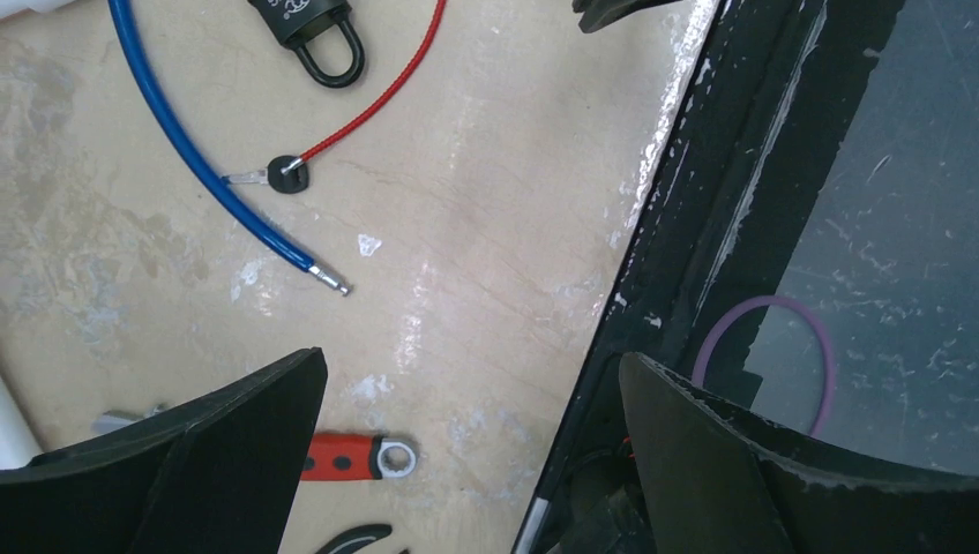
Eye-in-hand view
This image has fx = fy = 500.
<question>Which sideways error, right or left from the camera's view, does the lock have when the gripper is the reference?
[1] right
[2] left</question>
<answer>[2]</answer>
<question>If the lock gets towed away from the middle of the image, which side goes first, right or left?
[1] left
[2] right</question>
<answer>[1]</answer>
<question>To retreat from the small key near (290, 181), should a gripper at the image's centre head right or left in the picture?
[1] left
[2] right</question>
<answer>[2]</answer>
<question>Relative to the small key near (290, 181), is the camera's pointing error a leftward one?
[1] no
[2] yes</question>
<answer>[1]</answer>
